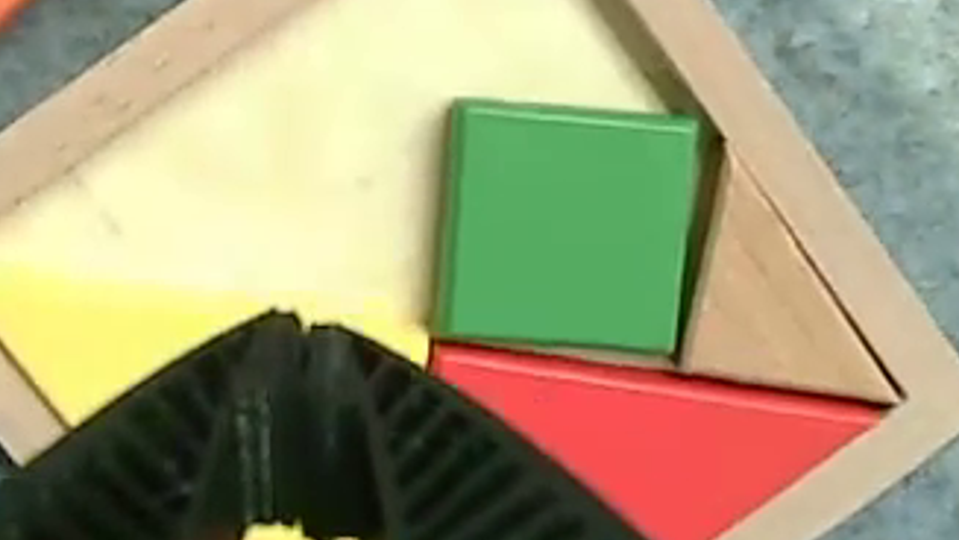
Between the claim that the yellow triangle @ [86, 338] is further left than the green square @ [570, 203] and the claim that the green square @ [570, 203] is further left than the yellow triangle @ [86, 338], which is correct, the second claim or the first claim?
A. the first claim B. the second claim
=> A.
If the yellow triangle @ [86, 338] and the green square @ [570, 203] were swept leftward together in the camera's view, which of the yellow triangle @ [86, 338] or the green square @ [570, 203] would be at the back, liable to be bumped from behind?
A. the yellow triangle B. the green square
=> B.
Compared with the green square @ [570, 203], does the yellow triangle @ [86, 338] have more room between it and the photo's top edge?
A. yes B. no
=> A.
